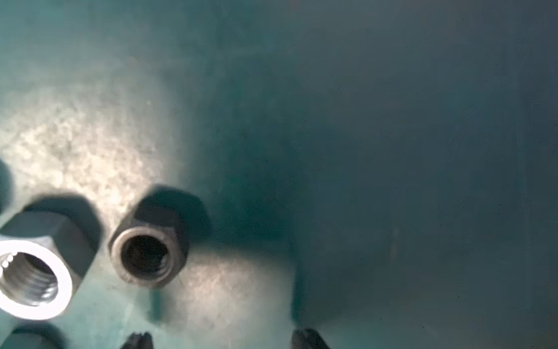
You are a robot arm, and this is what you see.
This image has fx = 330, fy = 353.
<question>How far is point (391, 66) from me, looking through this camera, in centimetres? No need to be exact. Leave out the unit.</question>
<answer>8</answer>
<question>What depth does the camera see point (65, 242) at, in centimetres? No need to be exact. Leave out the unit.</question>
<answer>7</answer>
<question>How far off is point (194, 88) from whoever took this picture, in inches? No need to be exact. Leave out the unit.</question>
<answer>3</answer>
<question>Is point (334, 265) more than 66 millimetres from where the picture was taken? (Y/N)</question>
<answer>Y</answer>
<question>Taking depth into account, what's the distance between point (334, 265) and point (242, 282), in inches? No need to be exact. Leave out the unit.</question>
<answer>1</answer>
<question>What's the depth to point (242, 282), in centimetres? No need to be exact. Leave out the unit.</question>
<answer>9</answer>
